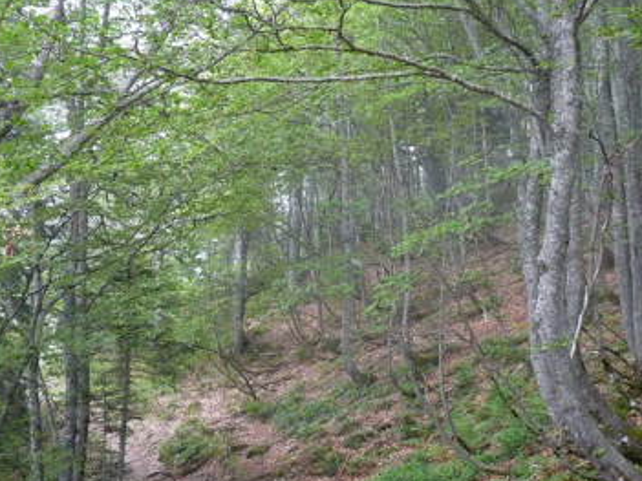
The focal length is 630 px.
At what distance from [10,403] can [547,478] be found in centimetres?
713

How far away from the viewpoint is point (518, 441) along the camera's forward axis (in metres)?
8.34

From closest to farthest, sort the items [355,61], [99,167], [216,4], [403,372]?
[216,4] → [99,167] → [355,61] → [403,372]

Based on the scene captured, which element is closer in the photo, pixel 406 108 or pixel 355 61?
pixel 355 61

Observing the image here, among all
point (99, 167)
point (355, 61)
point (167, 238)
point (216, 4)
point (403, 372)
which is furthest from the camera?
point (403, 372)

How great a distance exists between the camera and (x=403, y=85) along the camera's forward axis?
8.30 m

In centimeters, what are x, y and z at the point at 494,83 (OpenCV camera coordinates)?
(224, -205, 842)

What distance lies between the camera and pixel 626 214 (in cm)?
980

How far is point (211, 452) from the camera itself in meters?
14.7

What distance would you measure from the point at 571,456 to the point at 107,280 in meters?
7.74

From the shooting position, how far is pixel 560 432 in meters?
5.21

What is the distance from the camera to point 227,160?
10.1 meters

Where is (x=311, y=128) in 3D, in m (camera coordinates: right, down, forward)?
(-0.19, -2.08, 11.75)

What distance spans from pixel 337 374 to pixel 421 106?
23.2 feet

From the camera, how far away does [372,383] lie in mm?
14043

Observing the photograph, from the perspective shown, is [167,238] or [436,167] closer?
[167,238]

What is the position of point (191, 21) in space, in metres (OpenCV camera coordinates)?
(-1.27, -2.14, 6.07)

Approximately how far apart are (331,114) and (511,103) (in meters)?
7.28

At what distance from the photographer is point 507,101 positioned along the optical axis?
5.58m

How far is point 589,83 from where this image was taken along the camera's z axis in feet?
28.4

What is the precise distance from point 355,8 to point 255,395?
397 inches

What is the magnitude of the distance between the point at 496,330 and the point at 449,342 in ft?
3.91

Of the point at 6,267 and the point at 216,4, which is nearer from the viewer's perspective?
the point at 216,4
